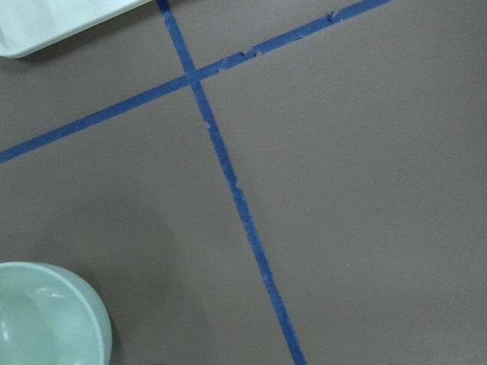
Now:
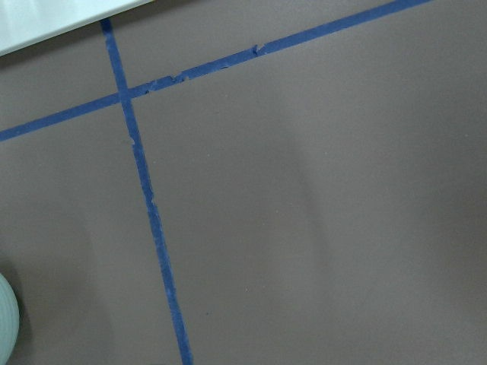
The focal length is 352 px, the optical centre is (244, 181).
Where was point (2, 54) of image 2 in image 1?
[49, 43]
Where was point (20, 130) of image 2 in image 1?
[80, 125]
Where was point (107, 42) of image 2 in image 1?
[166, 21]
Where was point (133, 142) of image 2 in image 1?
[208, 126]
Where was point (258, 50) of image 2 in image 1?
[333, 17]
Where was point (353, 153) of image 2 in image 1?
[442, 115]
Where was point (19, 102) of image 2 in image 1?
[74, 94]
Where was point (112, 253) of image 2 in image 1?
[200, 244]
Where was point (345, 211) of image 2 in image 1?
[440, 175]
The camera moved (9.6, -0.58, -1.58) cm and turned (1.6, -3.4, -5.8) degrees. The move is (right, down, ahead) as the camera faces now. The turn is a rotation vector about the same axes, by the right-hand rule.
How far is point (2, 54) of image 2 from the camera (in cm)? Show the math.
Same point in image 1: (49, 43)
Lens distortion: small
Corrected for the turn = (49, 43) rotated by (-1.6, 3.4, 5.8) degrees = (91, 41)
Parallax in x = 91 - 2 = 89 px
Pixels from centre = 91 - 244 = -153 px
Depth = (focal length × move right - pixels from centre × move ahead) / parallax = (352 × 9.6 - (-153) × (-1.58)) / 89 = (3379.2 - 241.74) / 89 = 3137.46 / 89 = 35.3 cm
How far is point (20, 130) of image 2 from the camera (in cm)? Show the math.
Same point in image 1: (80, 125)
Lens distortion: small
Corrected for the turn = (80, 125) rotated by (-1.6, 3.4, 5.8) degrees = (111, 122)
Parallax in x = 111 - 20 = 91 px
Pixels from centre = 111 - 244 = -133 px
Depth = (focal length × move right - pixels from centre × move ahead) / parallax = (352 × 9.6 - (-133) × (-1.58)) / 91 = (3379.2 - 210.14) / 91 = 3169.06 / 91 = 34.8 cm
